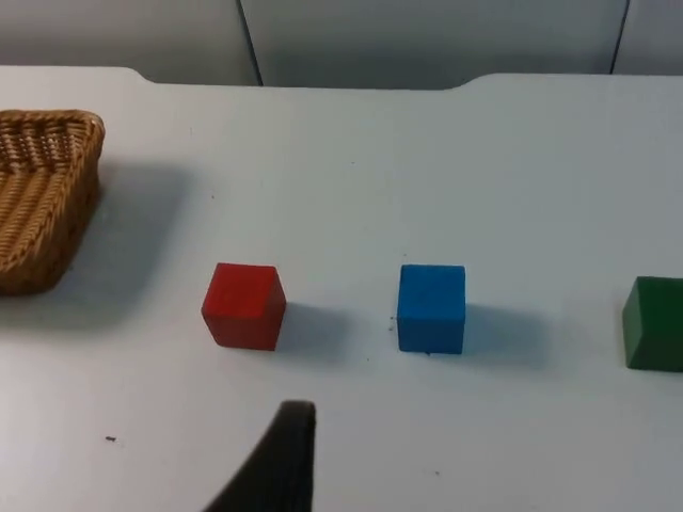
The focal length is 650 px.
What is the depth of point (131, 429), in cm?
50.2
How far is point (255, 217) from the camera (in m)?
0.620
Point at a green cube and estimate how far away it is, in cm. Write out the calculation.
Position in the image: (653, 323)
Endpoints: (652, 276), (652, 370)
Apparent size = 370 - 276 = 94 px
Actual size: about 6.8 cm
Depth = focal length * actual size / apparent size = 650 * 6.8 / 94 = 47.0 cm
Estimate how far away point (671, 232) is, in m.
0.551
